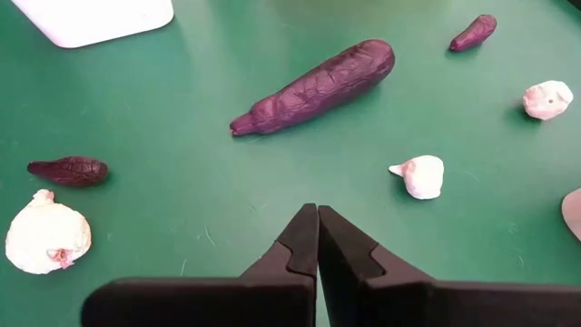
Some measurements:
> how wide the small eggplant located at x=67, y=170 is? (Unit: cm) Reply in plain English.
Looks like 2 cm.
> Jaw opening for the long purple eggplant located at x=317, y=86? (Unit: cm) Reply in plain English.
4 cm, roughly.
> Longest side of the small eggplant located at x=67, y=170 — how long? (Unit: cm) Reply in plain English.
About 6 cm, I think.
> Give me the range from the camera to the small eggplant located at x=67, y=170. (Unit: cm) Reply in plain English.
The small eggplant located at x=67, y=170 sits about 22 cm away.
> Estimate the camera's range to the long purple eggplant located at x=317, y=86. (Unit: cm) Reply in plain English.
It's about 24 cm away.
